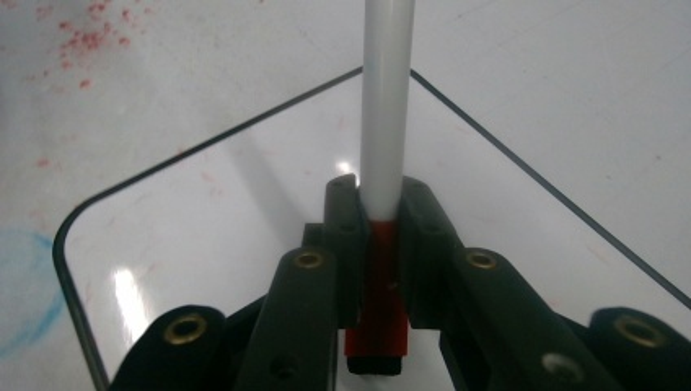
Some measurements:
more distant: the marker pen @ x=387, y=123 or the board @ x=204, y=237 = The board.
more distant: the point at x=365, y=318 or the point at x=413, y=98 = The point at x=413, y=98.
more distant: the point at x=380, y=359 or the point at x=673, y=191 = The point at x=673, y=191.
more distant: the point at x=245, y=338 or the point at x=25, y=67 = The point at x=25, y=67.
